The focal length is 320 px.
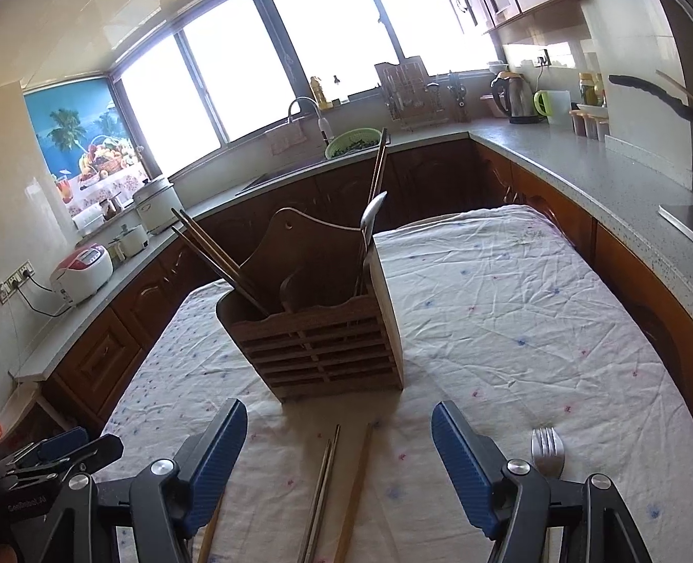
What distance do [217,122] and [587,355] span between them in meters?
2.412

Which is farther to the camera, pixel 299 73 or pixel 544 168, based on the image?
pixel 299 73

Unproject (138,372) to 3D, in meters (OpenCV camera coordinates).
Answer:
(-0.404, 0.165, 0.498)

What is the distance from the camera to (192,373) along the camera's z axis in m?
0.435

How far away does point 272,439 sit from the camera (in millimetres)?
292

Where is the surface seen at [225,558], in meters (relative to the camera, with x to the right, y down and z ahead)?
(-0.107, 0.240, 0.183)

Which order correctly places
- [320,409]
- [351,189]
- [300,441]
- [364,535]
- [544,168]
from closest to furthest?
[364,535]
[300,441]
[320,409]
[544,168]
[351,189]

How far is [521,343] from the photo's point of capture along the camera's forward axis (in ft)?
0.964

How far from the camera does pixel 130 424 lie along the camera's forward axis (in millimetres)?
373

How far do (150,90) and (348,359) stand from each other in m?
2.700

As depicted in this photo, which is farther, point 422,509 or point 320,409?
point 320,409

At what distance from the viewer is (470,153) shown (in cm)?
122.6

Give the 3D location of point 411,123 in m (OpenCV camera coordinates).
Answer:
(0.353, -0.868, 1.546)

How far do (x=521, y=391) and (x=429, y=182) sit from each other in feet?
4.050

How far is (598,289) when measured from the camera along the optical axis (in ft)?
1.013

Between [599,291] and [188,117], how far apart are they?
255.3 cm

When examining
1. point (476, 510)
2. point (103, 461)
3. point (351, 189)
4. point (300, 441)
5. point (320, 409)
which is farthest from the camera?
point (351, 189)

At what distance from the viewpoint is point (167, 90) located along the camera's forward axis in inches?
71.61

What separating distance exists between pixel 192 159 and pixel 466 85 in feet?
6.474

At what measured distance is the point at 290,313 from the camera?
263 mm

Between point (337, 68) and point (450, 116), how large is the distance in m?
0.809

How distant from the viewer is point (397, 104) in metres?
1.489

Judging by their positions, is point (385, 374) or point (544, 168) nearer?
point (385, 374)
